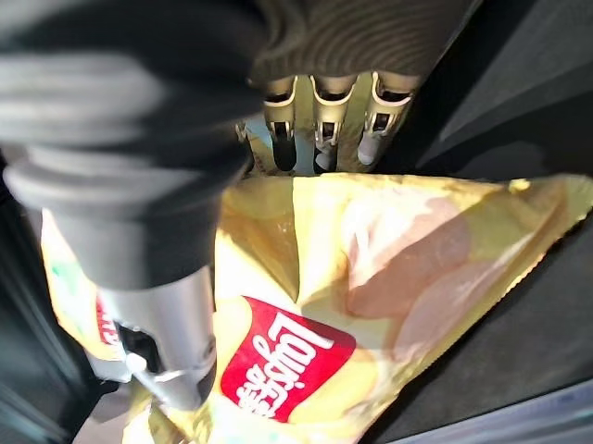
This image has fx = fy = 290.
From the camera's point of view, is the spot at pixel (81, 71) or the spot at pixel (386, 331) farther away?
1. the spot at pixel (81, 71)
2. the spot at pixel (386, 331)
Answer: 2. the spot at pixel (386, 331)
